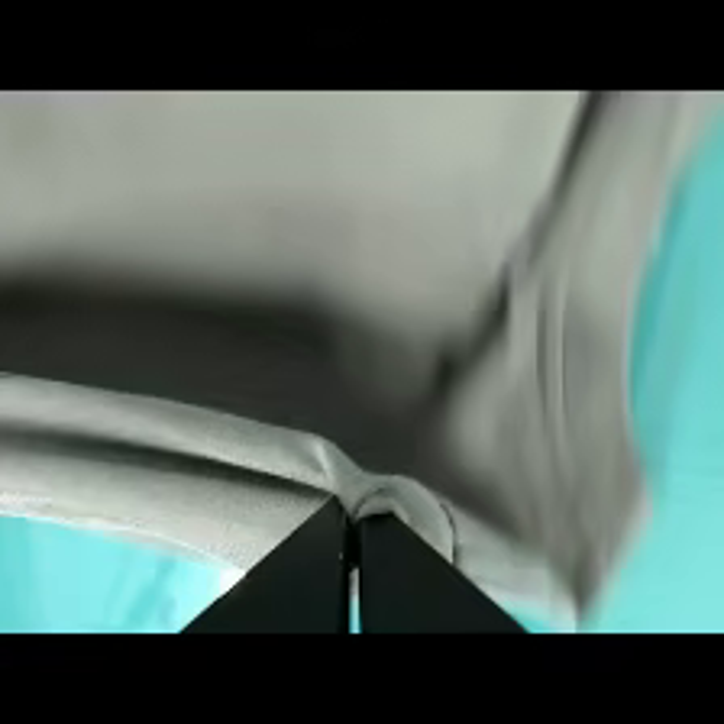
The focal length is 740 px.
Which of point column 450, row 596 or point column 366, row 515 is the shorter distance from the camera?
point column 450, row 596

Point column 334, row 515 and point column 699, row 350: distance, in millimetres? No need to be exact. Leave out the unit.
164

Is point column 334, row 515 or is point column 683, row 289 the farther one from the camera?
point column 683, row 289

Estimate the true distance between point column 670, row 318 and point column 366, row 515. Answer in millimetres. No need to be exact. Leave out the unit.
152

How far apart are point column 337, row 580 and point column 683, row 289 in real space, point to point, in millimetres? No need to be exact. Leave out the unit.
173

